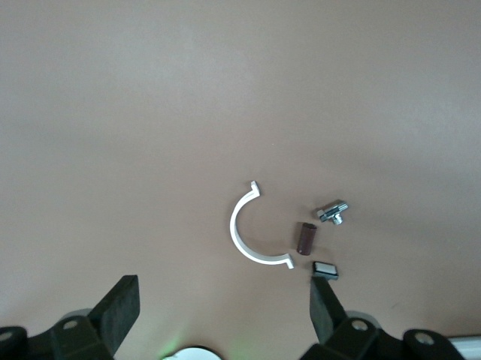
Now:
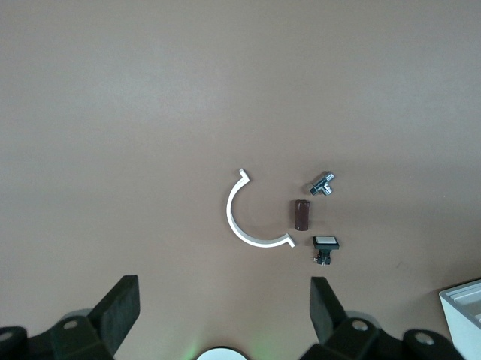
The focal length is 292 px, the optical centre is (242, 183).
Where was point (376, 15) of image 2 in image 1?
[429, 46]
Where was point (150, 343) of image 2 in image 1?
[133, 330]
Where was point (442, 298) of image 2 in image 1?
hidden
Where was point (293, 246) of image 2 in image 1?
[291, 268]
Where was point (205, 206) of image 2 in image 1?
[210, 211]
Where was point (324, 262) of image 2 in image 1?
hidden
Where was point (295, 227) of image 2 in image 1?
[297, 249]
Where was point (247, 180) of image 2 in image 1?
[257, 194]
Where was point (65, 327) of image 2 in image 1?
on the gripper
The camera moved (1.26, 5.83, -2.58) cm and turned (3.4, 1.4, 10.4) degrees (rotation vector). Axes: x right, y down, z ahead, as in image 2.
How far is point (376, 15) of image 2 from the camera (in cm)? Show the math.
Match in image 1: (429, 46)
Lens distortion: small
Without the rotation = (429, 46) rotated by (-3.4, -1.4, -10.4) degrees = (389, 39)
Parallax in y = 39 − 15 = 24 px
Pixels from centre = 39 − 183 = -144 px
Depth = (focal length × move down − pixels from centre × move ahead) / parallax = (292 × 5.83 − (-144) × (-2.58)) / 24 = (1702.36 − 371.52) / 24 = 1330.84 / 24 = 55.5 cm
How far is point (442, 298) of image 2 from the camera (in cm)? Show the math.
Match in image 1: hidden, so can't triangulate
Estimated depth ≈ 63.0 cm
